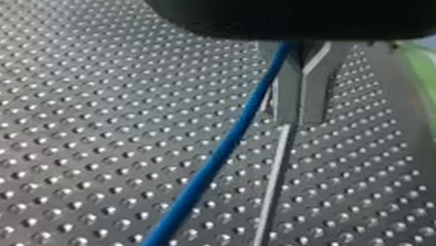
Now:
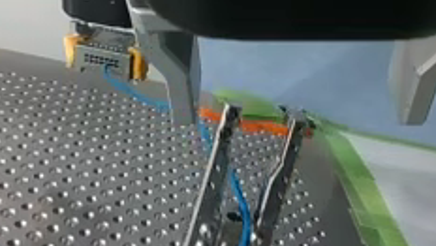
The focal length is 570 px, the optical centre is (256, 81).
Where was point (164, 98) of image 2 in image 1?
hidden
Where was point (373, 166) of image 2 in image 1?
out of view
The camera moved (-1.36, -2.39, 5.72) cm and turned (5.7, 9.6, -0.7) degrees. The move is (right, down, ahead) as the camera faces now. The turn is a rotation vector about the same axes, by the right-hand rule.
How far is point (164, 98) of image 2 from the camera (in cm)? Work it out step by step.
Match in image 1: hidden, so can't triangulate
Depth ≈ 62.7 cm
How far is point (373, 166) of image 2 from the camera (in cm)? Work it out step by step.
Match in image 1: out of view, so can't triangulate
Depth ≈ 62.3 cm
